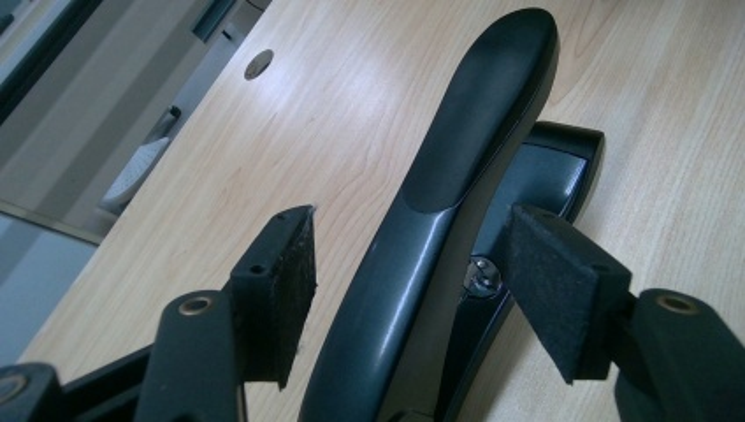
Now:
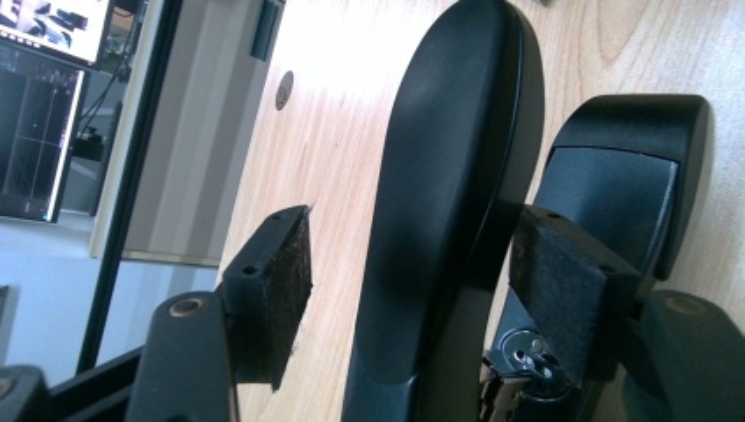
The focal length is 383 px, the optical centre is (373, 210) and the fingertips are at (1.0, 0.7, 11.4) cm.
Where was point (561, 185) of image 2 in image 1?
[513, 169]
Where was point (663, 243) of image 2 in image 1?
[569, 211]
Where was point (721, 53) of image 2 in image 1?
[614, 113]
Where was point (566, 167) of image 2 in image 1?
[520, 157]
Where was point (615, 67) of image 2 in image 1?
[556, 108]
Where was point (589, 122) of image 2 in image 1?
[539, 132]
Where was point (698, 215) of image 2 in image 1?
[588, 199]
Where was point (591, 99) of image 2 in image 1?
[540, 121]
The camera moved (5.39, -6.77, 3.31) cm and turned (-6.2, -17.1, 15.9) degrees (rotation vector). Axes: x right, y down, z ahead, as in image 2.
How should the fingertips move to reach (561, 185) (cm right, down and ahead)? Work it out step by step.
Same point in image 1: (513, 169)
Lens distortion: small
Without the rotation = (513, 169) rotated by (6.2, 17.1, -15.9) degrees = (640, 53)
Shift in y = 53 - 185 = -132 px
Pixels from centre = 53 - 210 = -157 px
Depth = (focal length * move down - pixels from centre * move ahead) / shift = (383 * (-6.77) - (-157) * 3.31) / (-132) = (-2592.91 - (-519.67)) / (-132) = -2073.24 / (-132) = 15.7 cm
Right of the camera = (x - centre x) * depth / focal length = (561 - 373) * 15.7 / 383 = 7.7 cm
Down from the camera = (y - centre y) * depth / focal length = (185 - 210) * 15.7 / 383 = -1.0 cm
From the fingertips = (right, down, depth) - fingertips = (7.7, -1.0, 15.7) - (1.0, 0.7, 11.4) = (6.7, -1.7, 4.3) cm
Between the fingers? no
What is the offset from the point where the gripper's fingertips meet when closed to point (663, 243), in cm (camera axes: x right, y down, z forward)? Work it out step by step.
Same point in image 1: (569, 211)
Lens distortion: small
Without the rotation = (569, 211) rotated by (6.2, 17.1, -15.9) degrees = (732, 78)
Shift in y = 78 - 243 = -165 px
Pixels from centre = 78 - 210 = -132 px
Depth = (focal length * move down - pixels from centre * move ahead) / shift = (383 * (-6.77) - (-132) * 3.31) / (-165) = (-2592.91 - (-436.92)) / (-165) = -2155.99 / (-165) = 13.1 cm
Right of the camera: about 10.1 cm
Down from the camera: about 1.1 cm
From the fingertips = (right, down, depth) - fingertips = (10.1, 1.1, 13.1) - (1.0, 0.7, 11.4) = (9.1, 0.4, 1.7) cm
Between the fingers? no
